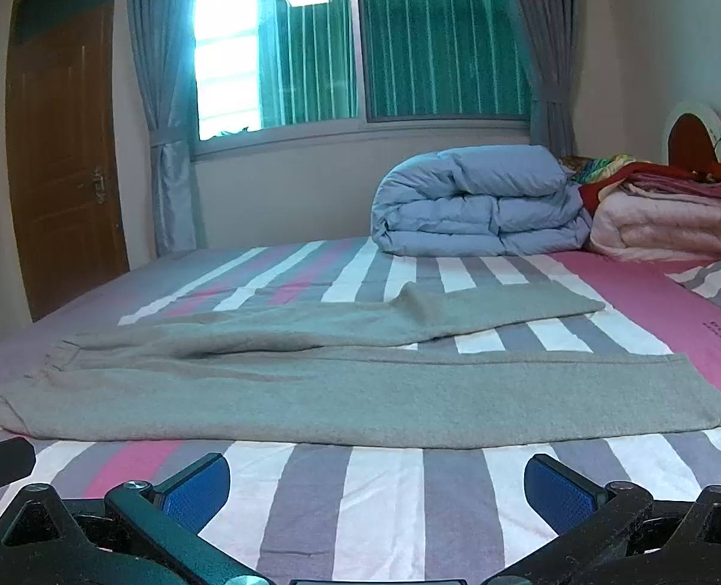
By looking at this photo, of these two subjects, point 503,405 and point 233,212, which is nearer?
point 503,405

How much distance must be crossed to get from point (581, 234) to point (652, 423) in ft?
2.693

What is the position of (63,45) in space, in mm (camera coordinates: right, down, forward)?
(-1582, -1381, 1730)

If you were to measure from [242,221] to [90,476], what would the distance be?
177.6cm

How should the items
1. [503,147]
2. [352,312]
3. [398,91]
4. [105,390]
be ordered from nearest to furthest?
[105,390] < [352,312] < [503,147] < [398,91]

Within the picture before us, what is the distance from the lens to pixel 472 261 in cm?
97.7

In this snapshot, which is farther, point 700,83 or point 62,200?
point 62,200

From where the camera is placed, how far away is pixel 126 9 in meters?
1.696

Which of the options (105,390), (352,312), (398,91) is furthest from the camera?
(398,91)

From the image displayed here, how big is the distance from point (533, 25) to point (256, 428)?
196.5cm

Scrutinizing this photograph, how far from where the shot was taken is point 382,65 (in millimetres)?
1861

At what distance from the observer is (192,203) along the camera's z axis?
6.445 ft

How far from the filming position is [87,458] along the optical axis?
0.321 meters

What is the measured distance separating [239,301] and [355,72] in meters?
1.491

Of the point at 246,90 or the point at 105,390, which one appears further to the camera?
the point at 246,90

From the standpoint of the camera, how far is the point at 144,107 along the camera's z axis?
1728 millimetres

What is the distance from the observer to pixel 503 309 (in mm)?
621

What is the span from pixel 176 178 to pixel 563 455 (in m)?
1.916

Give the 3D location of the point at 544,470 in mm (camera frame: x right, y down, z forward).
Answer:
(50, 47, 107)

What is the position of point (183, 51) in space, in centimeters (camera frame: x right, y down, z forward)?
(-80.1, -111.5, 170.5)

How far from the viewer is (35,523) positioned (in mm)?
63

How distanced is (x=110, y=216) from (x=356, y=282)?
1725 mm

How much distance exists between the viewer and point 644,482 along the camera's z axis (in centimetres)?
24.0
